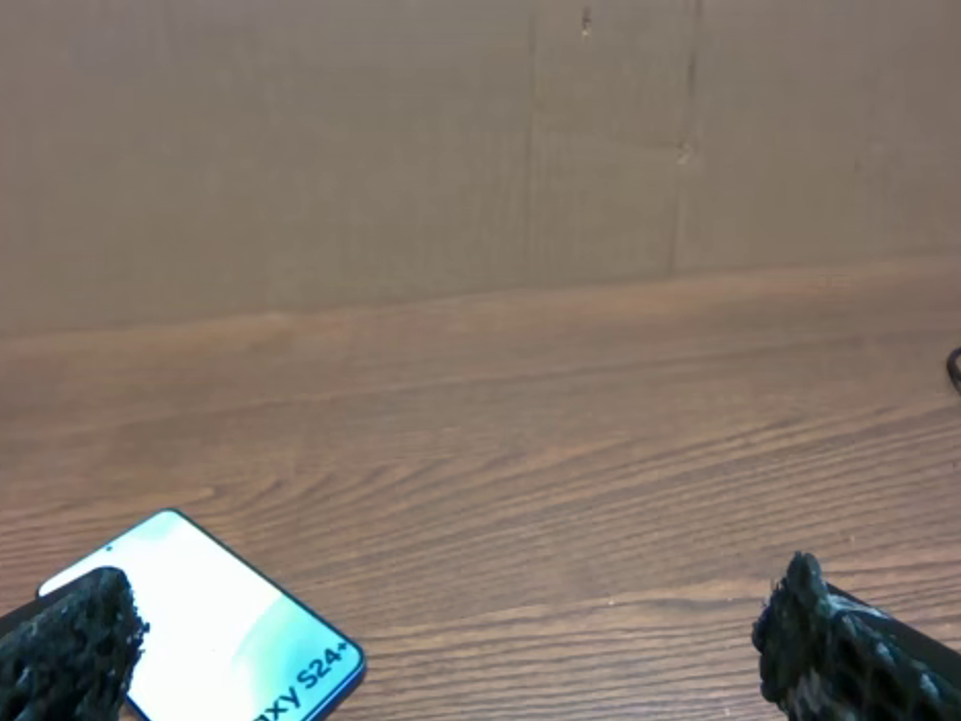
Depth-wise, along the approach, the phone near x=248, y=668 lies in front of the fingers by 11.9 centimetres.
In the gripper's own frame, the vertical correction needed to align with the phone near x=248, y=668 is 15.7 centimetres down.
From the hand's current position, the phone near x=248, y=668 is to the left.
